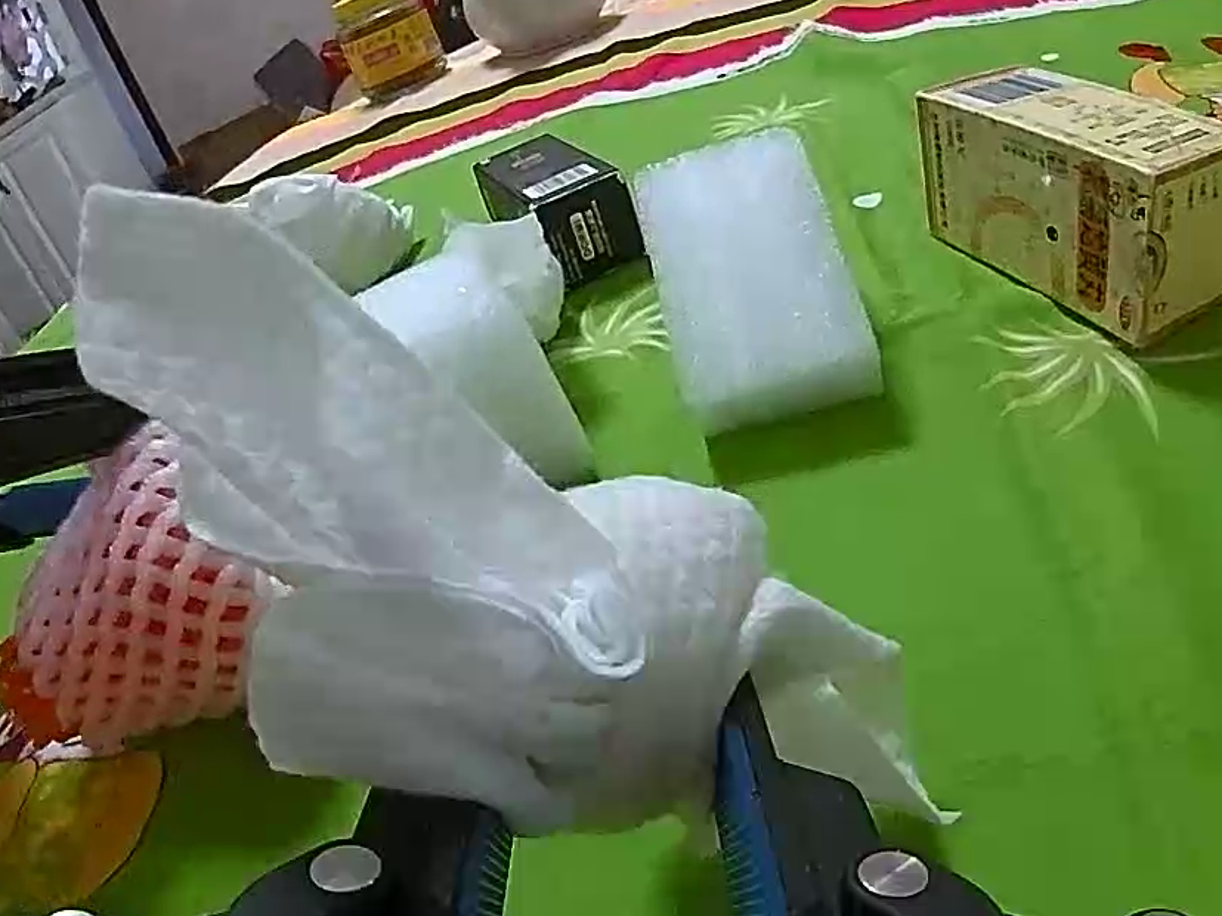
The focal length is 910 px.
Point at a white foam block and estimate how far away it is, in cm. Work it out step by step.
Position in the image: (761, 285)
Edges: (662, 303), (845, 257)
Span in pixels = √((845 − 662)² + (303 − 257)²) = 189 px
True span ≈ 5.0 cm
Distance from the camera = focal length × true span / span in pixels = 910 × 5.0 / 189 = 24.1 cm
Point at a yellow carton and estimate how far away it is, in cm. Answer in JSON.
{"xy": [1086, 212], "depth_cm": 21.0}
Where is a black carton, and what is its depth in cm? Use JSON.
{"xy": [569, 212], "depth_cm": 32.9}
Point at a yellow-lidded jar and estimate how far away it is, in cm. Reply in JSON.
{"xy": [387, 37], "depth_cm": 75.5}
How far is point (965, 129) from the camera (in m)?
0.243
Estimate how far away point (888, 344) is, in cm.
25.1
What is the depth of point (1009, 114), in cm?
22.8
